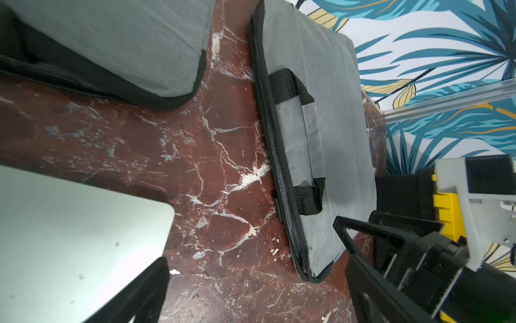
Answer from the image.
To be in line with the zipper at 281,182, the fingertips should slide 3.3 cm to the right.
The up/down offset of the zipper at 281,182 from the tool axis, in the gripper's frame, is 4.7 cm down.
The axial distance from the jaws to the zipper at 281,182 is 14.5 cm.
